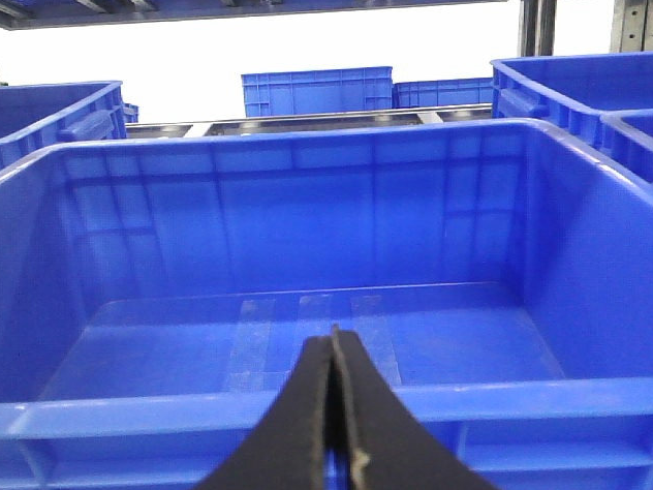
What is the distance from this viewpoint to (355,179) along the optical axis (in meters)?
0.451

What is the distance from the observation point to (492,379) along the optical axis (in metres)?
0.393

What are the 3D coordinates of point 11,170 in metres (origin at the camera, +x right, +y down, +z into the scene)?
(-0.237, -0.057, 0.384)

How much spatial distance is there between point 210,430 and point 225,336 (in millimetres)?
287

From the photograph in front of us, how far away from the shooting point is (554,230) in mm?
400

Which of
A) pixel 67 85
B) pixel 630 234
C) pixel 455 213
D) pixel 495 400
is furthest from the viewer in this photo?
pixel 67 85

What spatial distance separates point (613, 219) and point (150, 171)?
359mm

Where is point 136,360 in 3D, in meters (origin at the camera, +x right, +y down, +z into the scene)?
(-0.159, 0.097, 0.431)

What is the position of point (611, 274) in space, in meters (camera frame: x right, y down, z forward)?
(0.179, 0.018, 0.325)

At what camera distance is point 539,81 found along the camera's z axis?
2.473ft

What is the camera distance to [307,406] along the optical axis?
0.272 feet

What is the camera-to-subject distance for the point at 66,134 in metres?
0.559

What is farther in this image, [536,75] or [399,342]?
[536,75]

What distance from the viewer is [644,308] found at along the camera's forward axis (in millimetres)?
293

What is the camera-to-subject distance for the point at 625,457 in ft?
0.619

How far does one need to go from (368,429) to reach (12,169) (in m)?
0.403

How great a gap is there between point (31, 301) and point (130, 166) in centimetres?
13.5

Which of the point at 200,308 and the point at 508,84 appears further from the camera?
the point at 508,84

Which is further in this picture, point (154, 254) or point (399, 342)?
point (154, 254)

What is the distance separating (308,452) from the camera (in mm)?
71

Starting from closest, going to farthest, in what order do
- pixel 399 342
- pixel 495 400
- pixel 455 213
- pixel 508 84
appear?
pixel 495 400, pixel 399 342, pixel 455 213, pixel 508 84

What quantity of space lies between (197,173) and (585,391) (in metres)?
0.356

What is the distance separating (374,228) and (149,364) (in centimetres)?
22.8
